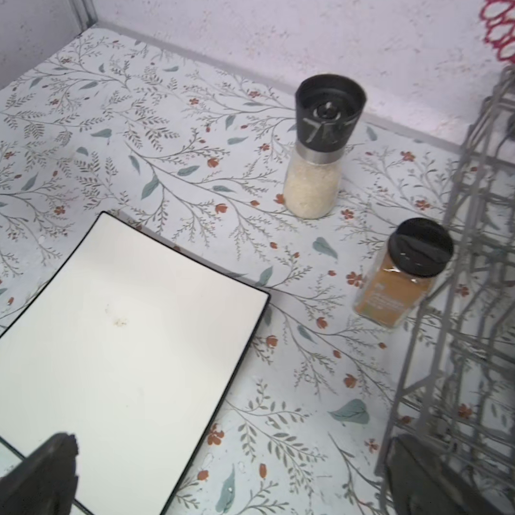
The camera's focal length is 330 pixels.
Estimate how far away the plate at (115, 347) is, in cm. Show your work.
Real size ≈ 21.7 cm
Opposite edges: (40, 289), (208, 430)
Size in the image = √((208 - 40)² + (430 - 289)²) = 219 px
Depth = focal length × real size / size in the image = 330 × 21.7 / 219 = 32.7 cm
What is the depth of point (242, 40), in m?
0.53
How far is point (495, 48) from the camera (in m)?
0.38
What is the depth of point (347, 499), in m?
0.26
